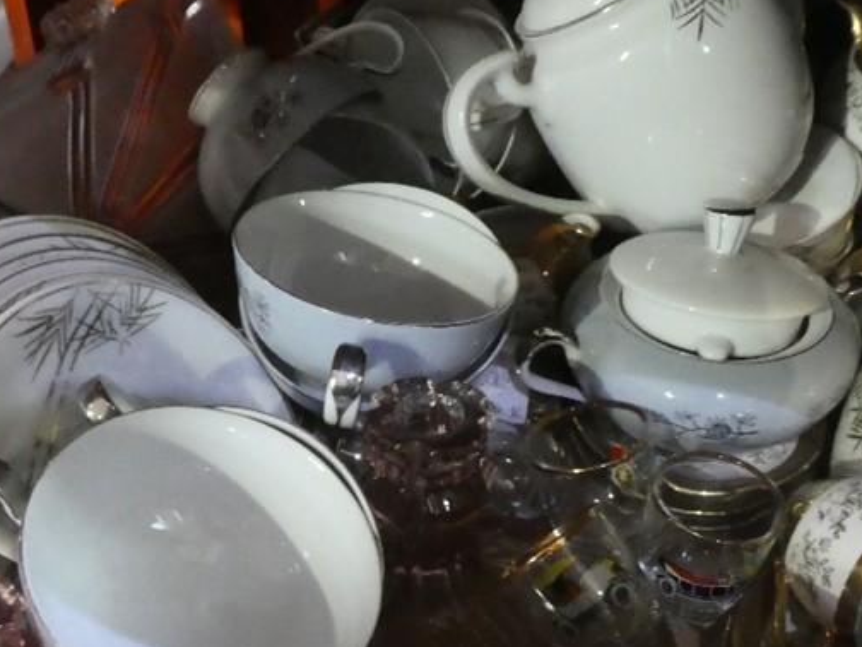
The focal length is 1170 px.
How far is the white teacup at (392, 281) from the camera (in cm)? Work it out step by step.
Opposite edges: (235, 281), (519, 281)
Actual size ≈ 17.6 cm
Size in the image = 519 − 235 = 284 px
Depth = focal length × actual size ÷ size in the image = 1170 × 17.6 ÷ 284 = 72.5 cm
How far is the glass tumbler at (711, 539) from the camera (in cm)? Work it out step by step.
Opposite edges: (704, 452), (704, 626)
Actual size ≈ 9.5 cm
Size in the image = 626 − 452 = 174 px
Depth = focal length × actual size ÷ size in the image = 1170 × 9.5 ÷ 174 = 63.9 cm
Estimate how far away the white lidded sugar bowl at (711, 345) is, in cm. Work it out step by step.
Opposite edges: (520, 366), (859, 366)
Actual size ≈ 19.1 cm
Size in the image = 859 − 520 = 339 px
Depth = focal length × actual size ÷ size in the image = 1170 × 19.1 ÷ 339 = 65.9 cm
